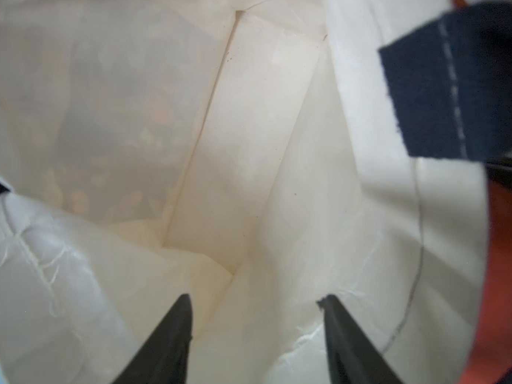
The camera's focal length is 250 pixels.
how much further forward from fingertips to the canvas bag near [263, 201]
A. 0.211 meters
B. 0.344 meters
A. 0.211 meters
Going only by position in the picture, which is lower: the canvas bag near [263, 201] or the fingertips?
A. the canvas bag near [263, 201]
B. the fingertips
B. the fingertips
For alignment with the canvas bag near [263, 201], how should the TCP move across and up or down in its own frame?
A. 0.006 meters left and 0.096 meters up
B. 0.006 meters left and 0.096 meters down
B. 0.006 meters left and 0.096 meters down
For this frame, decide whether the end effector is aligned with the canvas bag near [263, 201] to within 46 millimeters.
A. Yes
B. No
B. No
